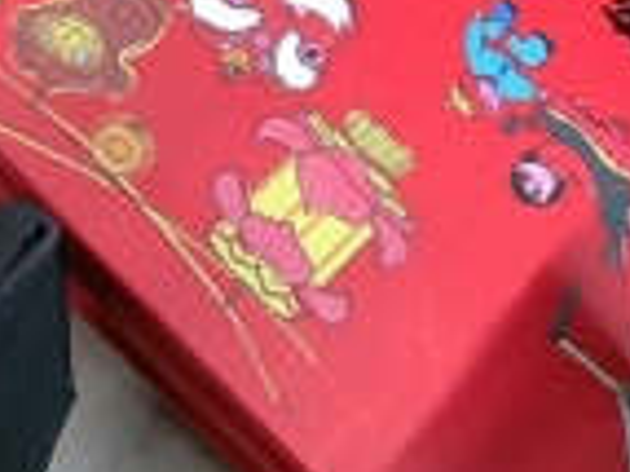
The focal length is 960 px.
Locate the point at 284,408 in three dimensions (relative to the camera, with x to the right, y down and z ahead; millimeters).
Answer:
(-3, 16, 92)

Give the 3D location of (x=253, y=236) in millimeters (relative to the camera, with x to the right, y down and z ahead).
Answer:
(-6, 0, 98)

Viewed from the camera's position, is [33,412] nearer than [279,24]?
Yes

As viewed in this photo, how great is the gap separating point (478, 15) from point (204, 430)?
5.9 cm

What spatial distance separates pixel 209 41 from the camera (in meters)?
0.103

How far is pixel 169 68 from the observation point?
0.331ft

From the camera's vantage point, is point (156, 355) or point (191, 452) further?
point (191, 452)

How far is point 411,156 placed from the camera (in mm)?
107

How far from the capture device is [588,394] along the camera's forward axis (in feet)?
0.308

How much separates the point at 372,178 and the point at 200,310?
0.081ft

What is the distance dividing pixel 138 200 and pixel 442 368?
0.036 meters

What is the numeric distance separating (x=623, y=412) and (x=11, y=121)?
0.065 metres

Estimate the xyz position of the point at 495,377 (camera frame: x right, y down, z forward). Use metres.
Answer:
(0.019, 0.015, 0.102)

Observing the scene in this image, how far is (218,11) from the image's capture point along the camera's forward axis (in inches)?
4.12

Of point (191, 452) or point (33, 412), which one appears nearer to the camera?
point (33, 412)

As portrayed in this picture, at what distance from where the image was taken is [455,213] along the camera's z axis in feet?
0.350

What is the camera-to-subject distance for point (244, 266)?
0.097 m

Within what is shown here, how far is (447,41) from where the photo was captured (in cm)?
11.3

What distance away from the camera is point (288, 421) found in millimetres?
91
